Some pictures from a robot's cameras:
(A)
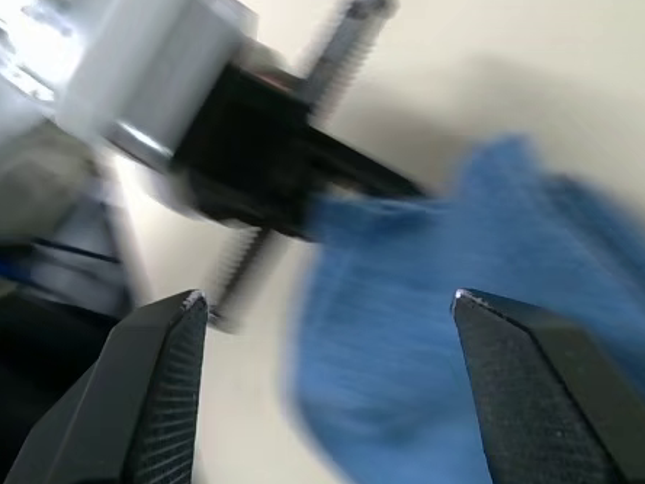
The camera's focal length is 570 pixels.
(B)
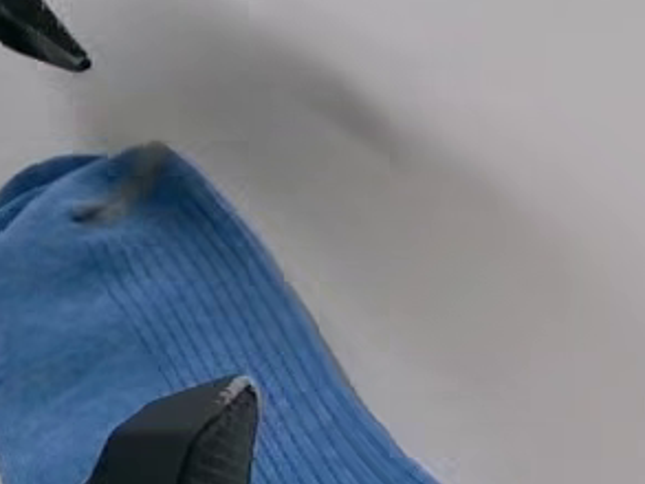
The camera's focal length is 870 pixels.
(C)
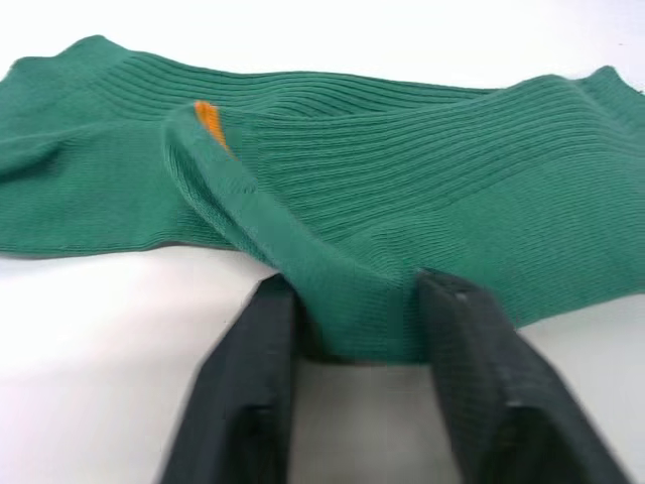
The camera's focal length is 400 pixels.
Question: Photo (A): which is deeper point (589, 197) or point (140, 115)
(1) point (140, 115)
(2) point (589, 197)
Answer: (2)

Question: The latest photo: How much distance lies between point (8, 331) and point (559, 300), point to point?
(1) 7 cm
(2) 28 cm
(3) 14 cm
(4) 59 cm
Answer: (3)

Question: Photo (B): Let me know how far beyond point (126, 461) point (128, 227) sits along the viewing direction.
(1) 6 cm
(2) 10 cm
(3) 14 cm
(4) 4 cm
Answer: (3)

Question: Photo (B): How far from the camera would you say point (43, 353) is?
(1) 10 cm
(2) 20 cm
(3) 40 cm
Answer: (2)

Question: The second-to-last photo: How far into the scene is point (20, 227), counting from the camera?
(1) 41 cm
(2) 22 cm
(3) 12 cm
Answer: (2)

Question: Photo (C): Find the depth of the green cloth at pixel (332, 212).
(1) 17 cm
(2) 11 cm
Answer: (2)

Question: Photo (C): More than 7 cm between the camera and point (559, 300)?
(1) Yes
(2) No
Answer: (1)

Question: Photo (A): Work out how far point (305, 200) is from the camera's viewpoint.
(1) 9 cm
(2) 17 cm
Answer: (2)

